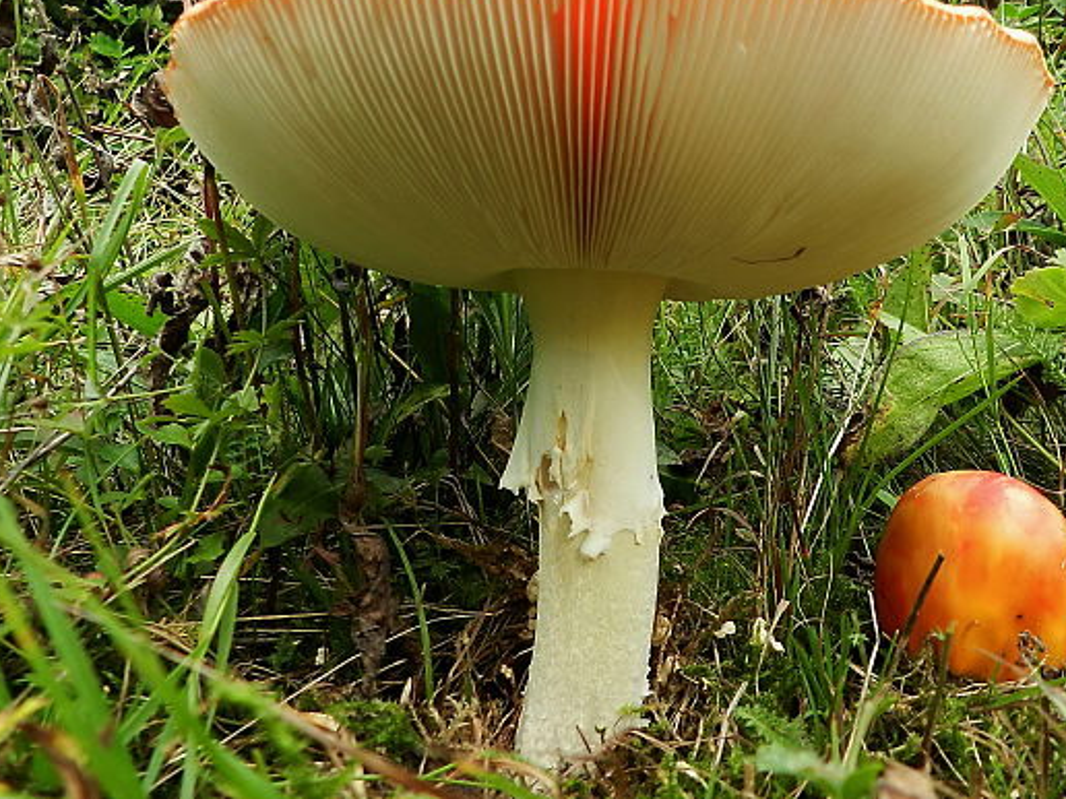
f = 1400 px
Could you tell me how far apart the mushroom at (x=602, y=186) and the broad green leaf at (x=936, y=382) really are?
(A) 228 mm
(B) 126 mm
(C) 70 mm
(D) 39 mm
(B) 126 mm
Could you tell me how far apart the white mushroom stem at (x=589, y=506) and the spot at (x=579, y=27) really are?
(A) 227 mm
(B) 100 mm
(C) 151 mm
(B) 100 mm
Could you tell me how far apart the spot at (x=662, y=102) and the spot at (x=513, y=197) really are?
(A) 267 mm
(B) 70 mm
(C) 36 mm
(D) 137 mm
(C) 36 mm
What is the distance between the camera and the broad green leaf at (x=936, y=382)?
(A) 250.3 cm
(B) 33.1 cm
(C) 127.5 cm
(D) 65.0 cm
(B) 33.1 cm
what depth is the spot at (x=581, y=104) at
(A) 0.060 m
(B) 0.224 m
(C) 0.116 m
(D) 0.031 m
(B) 0.224 m
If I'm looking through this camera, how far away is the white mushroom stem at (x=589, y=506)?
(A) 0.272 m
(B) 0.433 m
(A) 0.272 m
